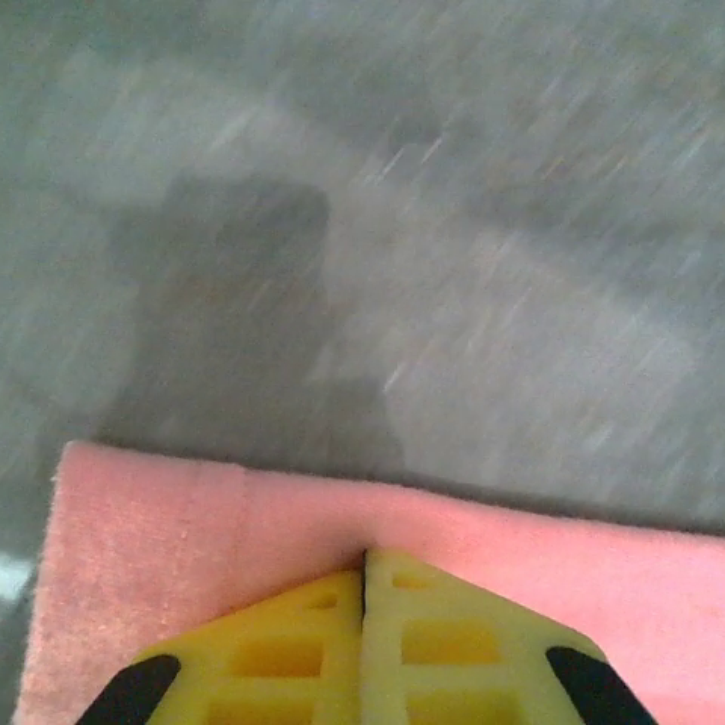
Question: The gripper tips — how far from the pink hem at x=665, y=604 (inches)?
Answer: 2.2

